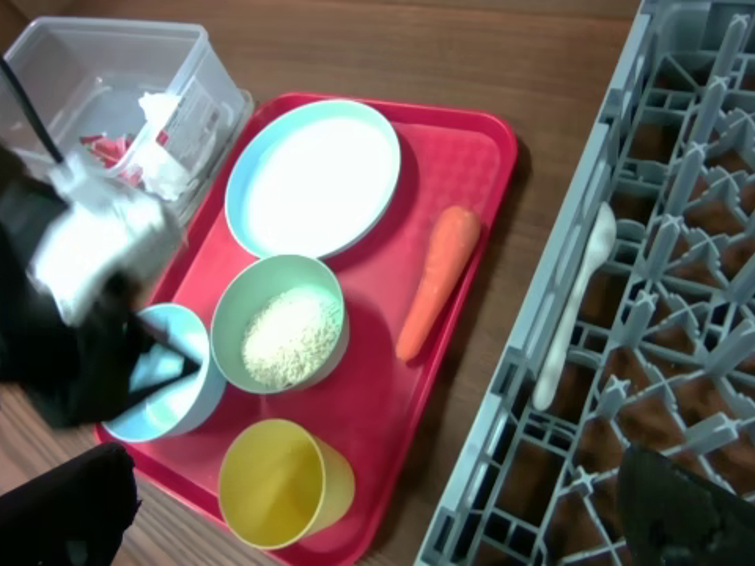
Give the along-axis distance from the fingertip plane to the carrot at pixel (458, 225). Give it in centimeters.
31.2 cm
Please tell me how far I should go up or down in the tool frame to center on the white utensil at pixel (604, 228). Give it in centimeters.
4.3 cm down
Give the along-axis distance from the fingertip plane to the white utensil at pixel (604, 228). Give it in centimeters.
27.0 cm
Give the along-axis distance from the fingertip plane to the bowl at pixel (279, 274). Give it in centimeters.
33.3 cm
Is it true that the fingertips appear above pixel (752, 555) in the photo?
yes
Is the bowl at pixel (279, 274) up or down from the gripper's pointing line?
down
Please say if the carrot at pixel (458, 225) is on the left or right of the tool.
right
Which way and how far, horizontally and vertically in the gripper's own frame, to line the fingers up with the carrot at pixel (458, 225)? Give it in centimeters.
6.4 cm to the right, then 5.5 cm down
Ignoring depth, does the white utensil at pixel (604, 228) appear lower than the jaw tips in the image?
no
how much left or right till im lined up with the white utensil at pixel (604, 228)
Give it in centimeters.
16.1 cm to the right
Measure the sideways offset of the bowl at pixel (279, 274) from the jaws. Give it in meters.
0.084 m to the left
